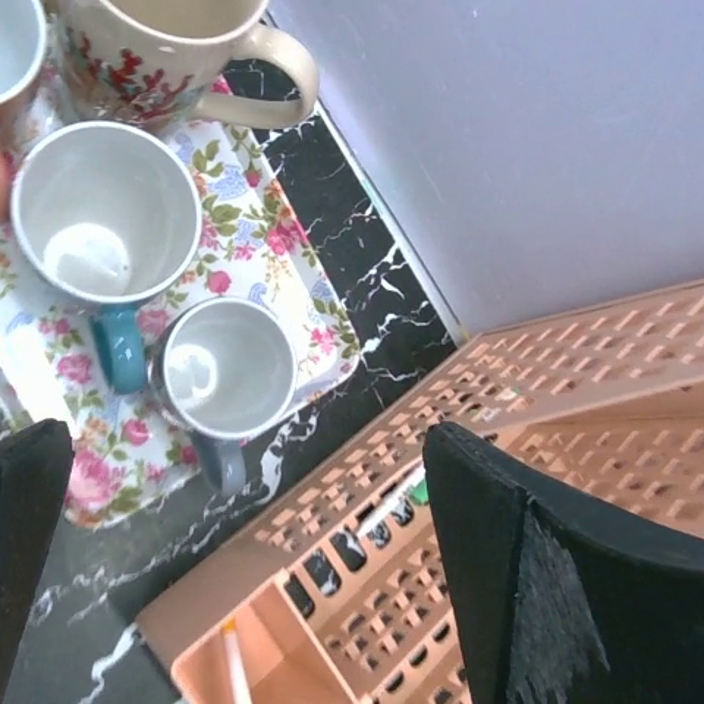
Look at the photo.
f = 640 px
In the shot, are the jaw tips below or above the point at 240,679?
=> above
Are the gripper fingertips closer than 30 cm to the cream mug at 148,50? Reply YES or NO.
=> YES
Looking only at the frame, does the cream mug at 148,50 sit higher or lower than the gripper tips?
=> higher
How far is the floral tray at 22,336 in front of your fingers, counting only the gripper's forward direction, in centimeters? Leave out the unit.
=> 15.6
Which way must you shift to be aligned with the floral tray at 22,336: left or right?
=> left
